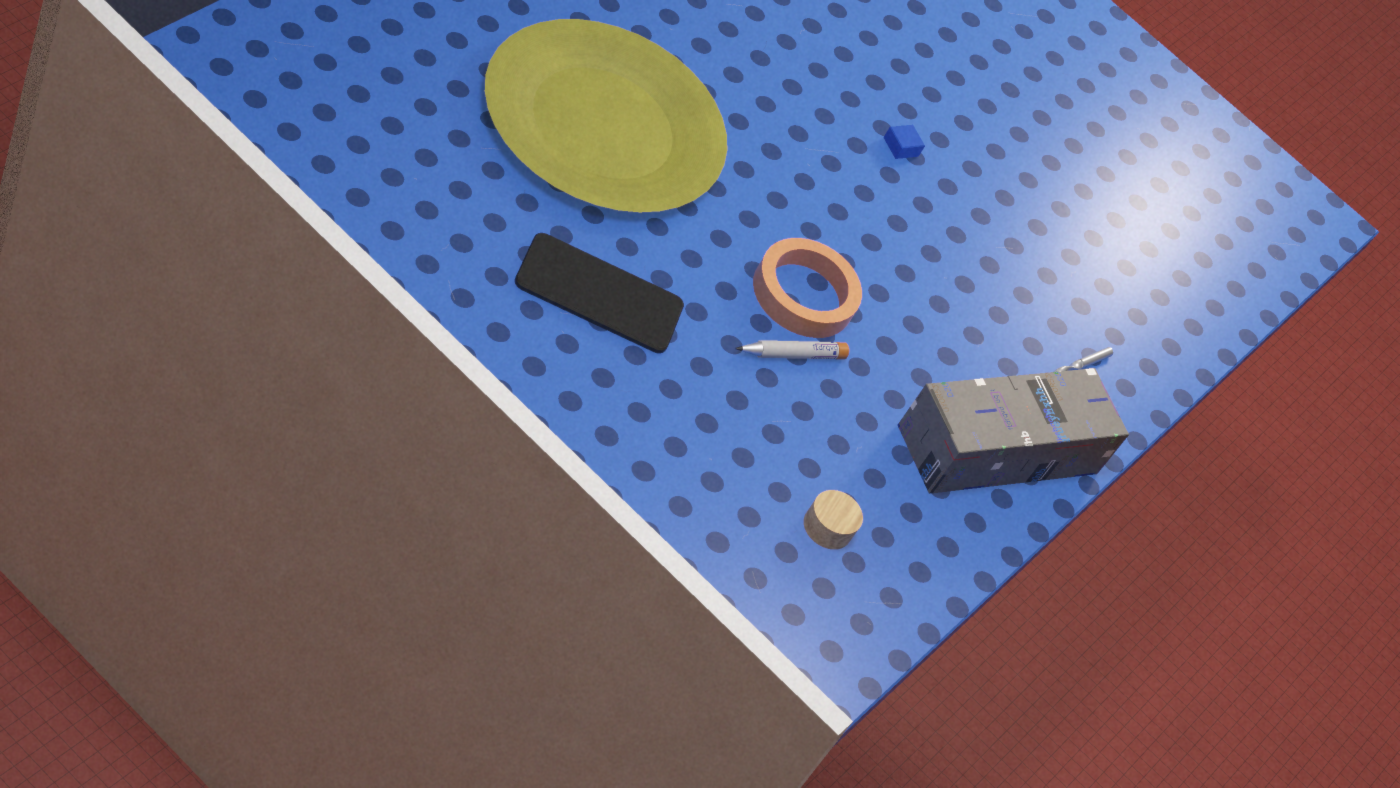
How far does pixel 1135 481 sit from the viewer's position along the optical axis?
3.509m

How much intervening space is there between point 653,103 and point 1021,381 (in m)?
0.470

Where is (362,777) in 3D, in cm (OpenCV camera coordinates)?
(-33.0, 37.5, 254.2)

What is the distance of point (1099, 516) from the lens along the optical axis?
344.6 centimetres

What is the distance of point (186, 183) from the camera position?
226.4 cm

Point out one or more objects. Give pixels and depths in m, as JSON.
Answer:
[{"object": "plate", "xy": [606, 115], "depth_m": 2.564}]

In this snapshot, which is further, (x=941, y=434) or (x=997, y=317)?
(x=997, y=317)

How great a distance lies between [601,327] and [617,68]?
1.108ft

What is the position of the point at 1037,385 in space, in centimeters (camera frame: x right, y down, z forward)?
(31.9, -0.8, 245.9)

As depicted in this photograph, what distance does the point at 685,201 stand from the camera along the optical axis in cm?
251.2

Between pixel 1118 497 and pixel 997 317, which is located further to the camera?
pixel 1118 497

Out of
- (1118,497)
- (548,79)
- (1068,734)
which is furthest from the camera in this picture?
(1118,497)

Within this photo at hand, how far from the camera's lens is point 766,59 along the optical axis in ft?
8.873

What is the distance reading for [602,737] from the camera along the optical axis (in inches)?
88.94

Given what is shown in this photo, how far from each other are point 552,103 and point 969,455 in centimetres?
54.4

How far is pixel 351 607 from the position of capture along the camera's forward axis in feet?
7.917

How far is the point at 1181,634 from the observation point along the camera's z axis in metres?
3.371

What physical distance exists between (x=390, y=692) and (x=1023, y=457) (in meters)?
0.631
